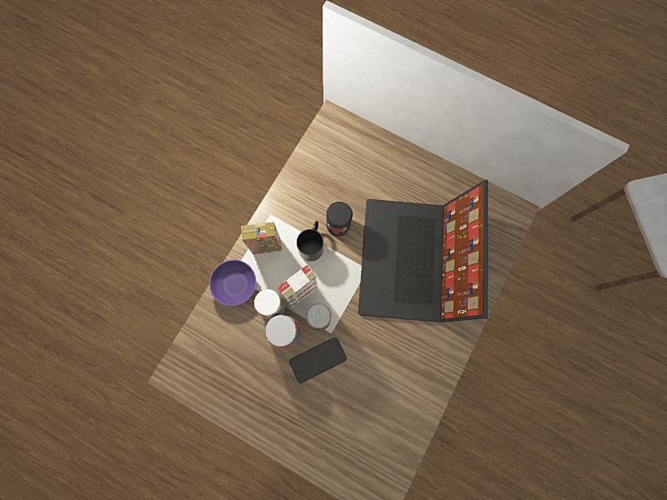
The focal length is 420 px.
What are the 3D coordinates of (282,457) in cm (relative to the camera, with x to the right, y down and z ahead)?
(-13.7, 55.5, 113.4)

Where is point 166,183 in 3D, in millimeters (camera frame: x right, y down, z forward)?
(-904, -359, 2289)

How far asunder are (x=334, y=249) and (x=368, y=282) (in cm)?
14.2

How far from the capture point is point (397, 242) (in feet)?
4.155

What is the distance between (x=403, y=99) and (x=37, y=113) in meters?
2.234

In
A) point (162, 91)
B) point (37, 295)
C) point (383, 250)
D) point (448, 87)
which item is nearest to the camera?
point (448, 87)

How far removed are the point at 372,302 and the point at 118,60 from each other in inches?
87.78

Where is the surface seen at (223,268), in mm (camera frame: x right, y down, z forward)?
(-318, 54, 1229)

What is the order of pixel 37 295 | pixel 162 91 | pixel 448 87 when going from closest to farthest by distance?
pixel 448 87, pixel 37 295, pixel 162 91

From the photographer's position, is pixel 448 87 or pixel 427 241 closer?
pixel 448 87

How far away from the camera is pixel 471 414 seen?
203.9cm

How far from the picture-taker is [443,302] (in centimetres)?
121.2

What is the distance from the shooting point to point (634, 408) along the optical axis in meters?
2.059

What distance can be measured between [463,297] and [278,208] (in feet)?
1.973

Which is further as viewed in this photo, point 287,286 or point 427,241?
point 427,241

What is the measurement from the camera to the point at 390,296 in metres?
1.229

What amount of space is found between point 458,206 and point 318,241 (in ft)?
1.374

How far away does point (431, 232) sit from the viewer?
4.185 feet

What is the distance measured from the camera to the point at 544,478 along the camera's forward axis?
6.490ft

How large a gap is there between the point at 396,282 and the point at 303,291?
293 mm

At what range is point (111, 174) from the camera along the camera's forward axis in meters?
2.296

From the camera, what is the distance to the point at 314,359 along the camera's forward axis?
3.894 feet
